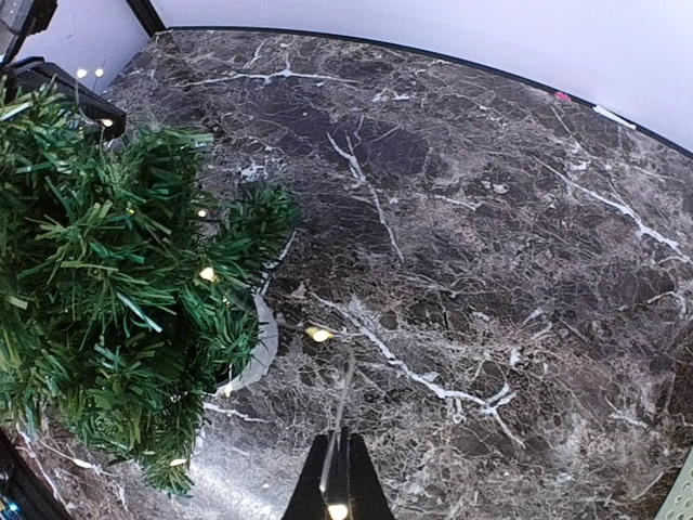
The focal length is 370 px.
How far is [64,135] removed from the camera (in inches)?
4.01

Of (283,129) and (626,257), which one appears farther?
(283,129)

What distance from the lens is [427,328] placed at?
12.04 inches

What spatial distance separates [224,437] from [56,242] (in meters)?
0.261

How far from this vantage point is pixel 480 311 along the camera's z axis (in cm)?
30.3

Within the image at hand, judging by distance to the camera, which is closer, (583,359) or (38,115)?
(38,115)

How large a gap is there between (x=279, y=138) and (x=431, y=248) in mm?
212

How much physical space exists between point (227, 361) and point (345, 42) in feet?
1.517

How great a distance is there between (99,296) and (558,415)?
13.02 inches

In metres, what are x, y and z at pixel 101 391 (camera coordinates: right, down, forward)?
(-0.089, 0.049, 0.115)

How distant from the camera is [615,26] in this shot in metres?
0.274

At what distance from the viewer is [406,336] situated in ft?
1.007

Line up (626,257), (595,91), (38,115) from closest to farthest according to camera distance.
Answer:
(38,115) → (626,257) → (595,91)

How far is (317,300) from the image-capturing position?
1.083 ft

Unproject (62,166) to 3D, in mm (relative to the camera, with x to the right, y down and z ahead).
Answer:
(-95, -33, 102)

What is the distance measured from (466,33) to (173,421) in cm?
50.6

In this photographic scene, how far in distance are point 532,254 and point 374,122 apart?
21.8cm

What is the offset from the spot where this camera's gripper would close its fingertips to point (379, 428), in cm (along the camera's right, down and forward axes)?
(3.5, 8.5, 18.9)

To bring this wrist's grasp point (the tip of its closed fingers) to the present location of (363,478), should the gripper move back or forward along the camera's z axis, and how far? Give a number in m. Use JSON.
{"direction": "back", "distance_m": 0.024}

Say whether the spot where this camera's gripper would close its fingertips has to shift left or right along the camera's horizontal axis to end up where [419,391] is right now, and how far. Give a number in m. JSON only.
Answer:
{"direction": "right", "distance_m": 0.068}

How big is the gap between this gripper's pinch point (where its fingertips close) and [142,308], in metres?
0.082

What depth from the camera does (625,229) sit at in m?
0.303

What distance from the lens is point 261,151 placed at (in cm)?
40.3

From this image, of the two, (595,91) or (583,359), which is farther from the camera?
(595,91)

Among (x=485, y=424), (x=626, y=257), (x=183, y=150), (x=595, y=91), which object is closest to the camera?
(x=183, y=150)

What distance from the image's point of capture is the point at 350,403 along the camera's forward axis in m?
0.294

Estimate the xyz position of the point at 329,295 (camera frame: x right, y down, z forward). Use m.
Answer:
(-0.006, 0.031, 0.331)
